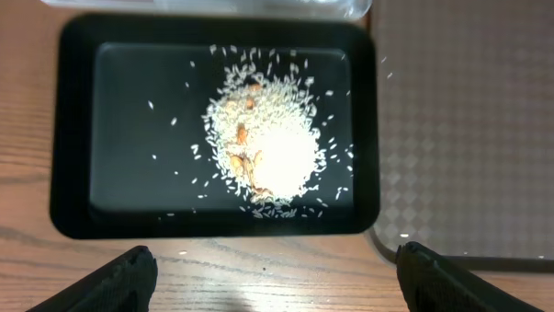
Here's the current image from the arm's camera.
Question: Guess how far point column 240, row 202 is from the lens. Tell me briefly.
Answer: Its depth is about 0.283 metres.

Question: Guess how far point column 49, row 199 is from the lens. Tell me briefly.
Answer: Its depth is about 0.228 metres.

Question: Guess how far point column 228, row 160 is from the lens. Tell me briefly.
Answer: Its depth is about 0.283 metres.

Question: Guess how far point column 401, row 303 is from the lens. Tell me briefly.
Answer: Its depth is about 0.294 metres.

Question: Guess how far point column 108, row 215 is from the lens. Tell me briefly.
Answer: Its depth is about 0.271 metres.

